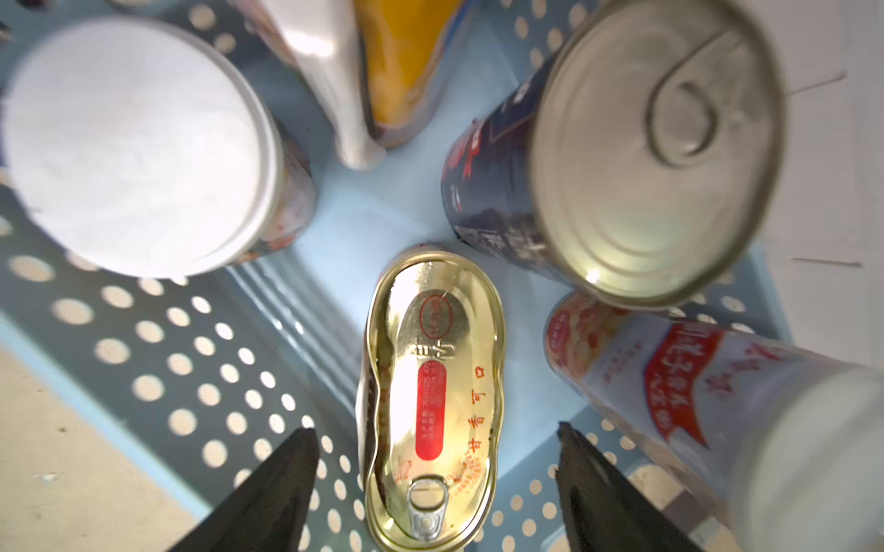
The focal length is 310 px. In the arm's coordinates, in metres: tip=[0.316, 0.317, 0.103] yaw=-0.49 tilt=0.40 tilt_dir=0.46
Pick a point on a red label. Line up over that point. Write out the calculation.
Red label: at (431, 374)
Going straight down, the gripper lands at: (411, 373)
Error right in the picture ≈ 0.009 m
Error up in the picture ≈ -0.001 m
Picture right, in the arm's axes = (cos(yaw), sin(yaw)) = (cos(-0.49), sin(-0.49)) = (0.882, -0.471)
Picture up, in the arm's axes = (-sin(yaw), cos(yaw)) = (0.471, 0.882)
Move = error right × picture right + error up × picture up = 0.009 × (0.882, -0.471) + (-0.001) × (0.471, 0.882) = (0.007, -0.005) m
Target = tip + move = (0.316, 0.317) + (0.007, -0.005) = (0.323, 0.312) m
Distance to move = √(0.007² + (-0.005)²) = 0.009 m
Lined up already (within 0.02 m)? 0.009 < 0.02, so yes
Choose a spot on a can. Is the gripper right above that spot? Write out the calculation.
Can: at (609, 181)
Going straight down, the gripper lands at: (411, 373)
Error right in the picture ≈ 0.041 m
Error up in the picture ≈ 0.075 m
Picture right, in the arm's axes = (cos(yaw), sin(yaw)) = (cos(-0.49), sin(-0.49)) = (0.882, -0.471)
Picture up, in the arm's axes = (-sin(yaw), cos(yaw)) = (0.471, 0.882)
Move = error right × picture right + error up × picture up = 0.041 × (0.882, -0.471) + 0.075 × (0.471, 0.882) = (0.071, 0.047) m
Target = tip + move = (0.316, 0.317) + (0.071, 0.047) = (0.387, 0.364) m
Distance to move = √(0.071² + 0.047²) = 0.085 m
Lined up (within 0.02 m)? 0.085 ≥ 0.02, so no
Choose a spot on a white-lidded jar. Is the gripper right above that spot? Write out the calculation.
White-lidded jar: at (158, 179)
Going straight down, the gripper lands at: (411, 373)
Error right in the picture ≈ -0.078 m
Error up in the picture ≈ 0.075 m
Picture right, in the arm's axes = (cos(yaw), sin(yaw)) = (cos(-0.49), sin(-0.49)) = (0.882, -0.471)
Picture up, in the arm's axes = (-sin(yaw), cos(yaw)) = (0.471, 0.882)
Move = error right × picture right + error up × picture up = -0.078 × (0.882, -0.471) + 0.075 × (0.471, 0.882) = (-0.033, 0.103) m
Target = tip + move = (0.316, 0.317) + (-0.033, 0.103) = (0.283, 0.420) m
Distance to move = √((-0.033)² + 0.103²) = 0.108 m
Lined up (within 0.02 m)? 0.108 ≥ 0.02, so no
